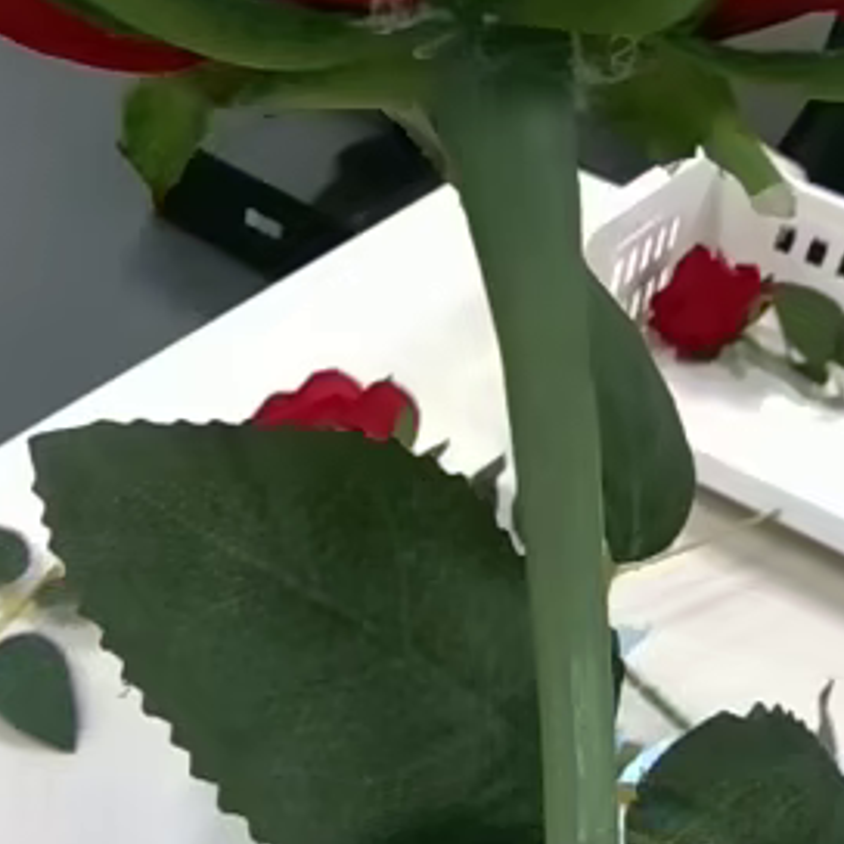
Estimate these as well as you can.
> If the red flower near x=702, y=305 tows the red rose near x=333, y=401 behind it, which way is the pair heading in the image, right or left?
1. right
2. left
1. right
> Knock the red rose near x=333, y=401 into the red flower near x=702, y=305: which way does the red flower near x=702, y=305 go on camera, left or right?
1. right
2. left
1. right
